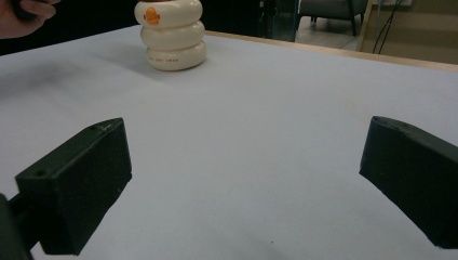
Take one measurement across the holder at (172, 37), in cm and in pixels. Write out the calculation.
Real size ≈ 9.8 cm
Edges: (141, 36), (205, 32)
Size in the image = √((205 - 141)² + (36 - 32)²) = 64 px
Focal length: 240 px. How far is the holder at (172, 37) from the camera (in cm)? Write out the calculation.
Depth = focal length · real size / size in the image = 240 · 9.8 / 64 = 36.8 cm
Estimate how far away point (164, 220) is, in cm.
15.8
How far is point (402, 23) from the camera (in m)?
1.196
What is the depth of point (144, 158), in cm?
21.1
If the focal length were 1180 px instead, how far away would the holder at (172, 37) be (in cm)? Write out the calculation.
Depth = focal length · real size / size in the image = 1180 · 9.8 / 64 = 180.7 cm
